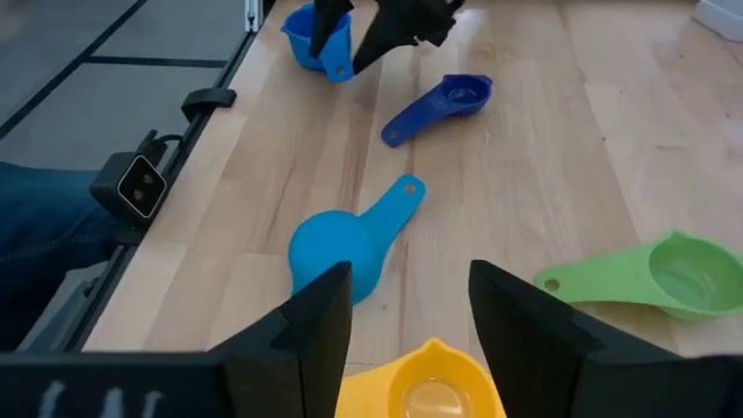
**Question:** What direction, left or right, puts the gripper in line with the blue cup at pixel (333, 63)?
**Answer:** Left

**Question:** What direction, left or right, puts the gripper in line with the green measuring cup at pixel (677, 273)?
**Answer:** Right

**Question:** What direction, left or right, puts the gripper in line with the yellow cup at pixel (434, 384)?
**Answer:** Right

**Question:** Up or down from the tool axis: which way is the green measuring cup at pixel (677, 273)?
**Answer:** Down

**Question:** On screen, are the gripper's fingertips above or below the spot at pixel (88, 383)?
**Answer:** Above

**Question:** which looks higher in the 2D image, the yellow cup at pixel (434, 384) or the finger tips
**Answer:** The finger tips

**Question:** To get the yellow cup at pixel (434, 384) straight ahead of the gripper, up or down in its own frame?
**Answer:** Down

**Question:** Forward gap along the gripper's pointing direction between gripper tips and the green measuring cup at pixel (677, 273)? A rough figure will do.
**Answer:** About 5 in

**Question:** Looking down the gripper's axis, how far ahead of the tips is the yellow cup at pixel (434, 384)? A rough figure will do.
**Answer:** About 3 in

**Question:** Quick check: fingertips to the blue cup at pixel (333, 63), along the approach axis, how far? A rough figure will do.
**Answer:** About 13 in

